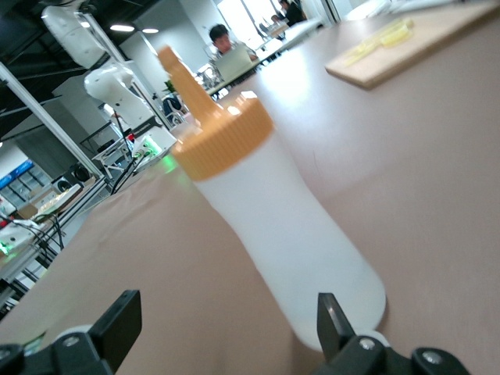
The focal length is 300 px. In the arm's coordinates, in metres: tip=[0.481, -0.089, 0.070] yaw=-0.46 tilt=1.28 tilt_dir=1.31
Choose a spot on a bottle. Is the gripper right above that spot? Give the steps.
Bottle: at (273, 227)
Going straight down, the gripper lands at: (299, 369)
Error right in the image: about 0.041 m, ignoring height (the point only appears left of the landing spot because of the viewpoint)
Error up in the image: about 0.006 m
Image right, in the arm's axes = (cos(yaw), sin(yaw)) = (cos(-0.46), sin(-0.46)) = (0.896, -0.444)
Image up, in the arm's axes = (-sin(yaw), cos(yaw)) = (0.444, 0.896)
Move = error right * image right + error up * image up = 0.041 * (0.896, -0.444) + 0.006 * (0.444, 0.896) = (0.039, -0.013) m
Target = tip + move = (0.481, -0.089) + (0.039, -0.013) = (0.520, -0.102) m
Distance to move = sqrt(0.039^2 + (-0.013)^2) = 0.041 m
Lined up (within 0.02 m)? 0.041 >= 0.02, so no
